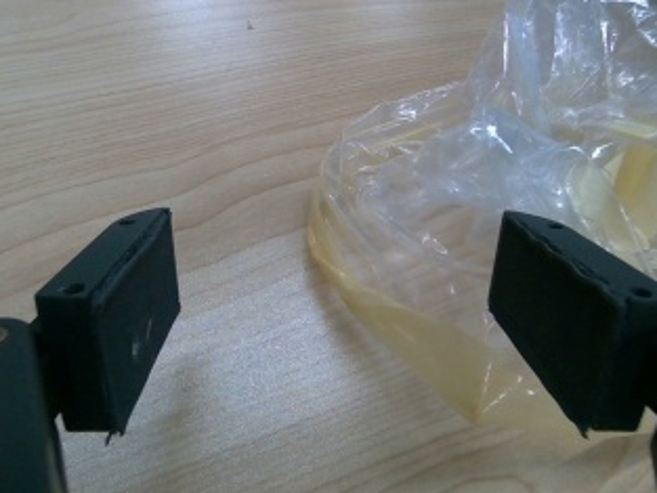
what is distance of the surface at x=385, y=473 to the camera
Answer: 122 mm.
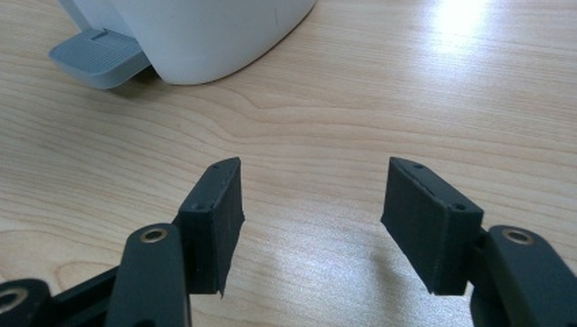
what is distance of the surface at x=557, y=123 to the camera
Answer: 147 mm.
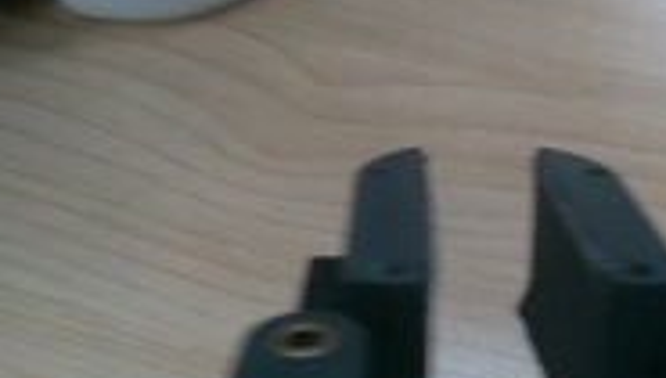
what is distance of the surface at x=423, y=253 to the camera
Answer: 82 mm.
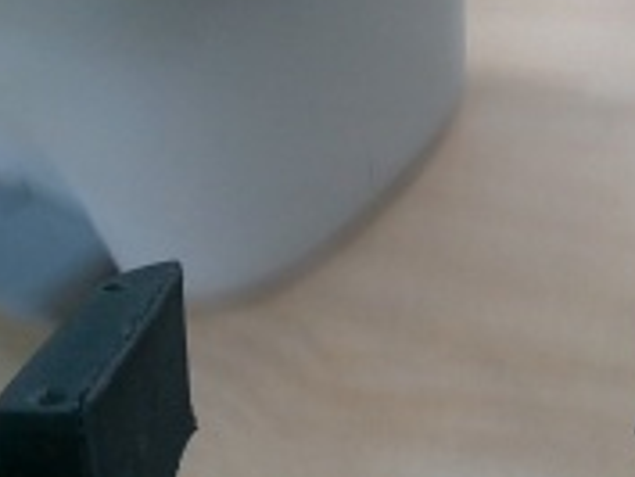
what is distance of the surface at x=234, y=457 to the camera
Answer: 214 mm.
